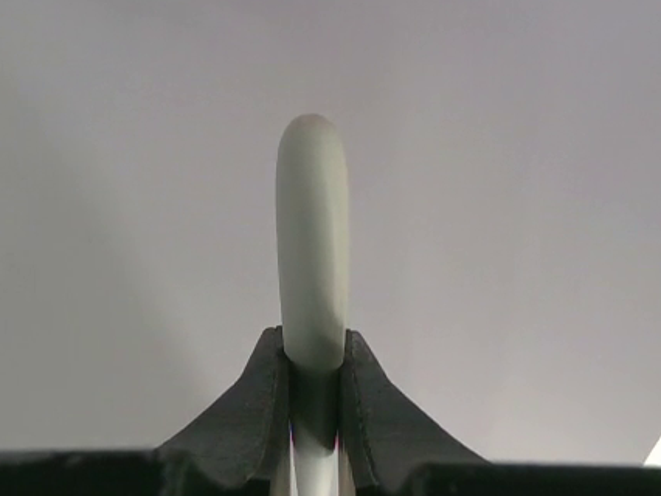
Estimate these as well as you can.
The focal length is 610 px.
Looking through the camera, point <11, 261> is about 60.8 centimetres away.
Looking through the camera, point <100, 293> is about 62.5 centimetres away.
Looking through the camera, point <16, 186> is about 59.3 centimetres away.
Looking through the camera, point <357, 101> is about 61.5 centimetres away.
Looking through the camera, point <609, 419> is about 72.9 centimetres away.
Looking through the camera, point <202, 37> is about 58.6 centimetres away.
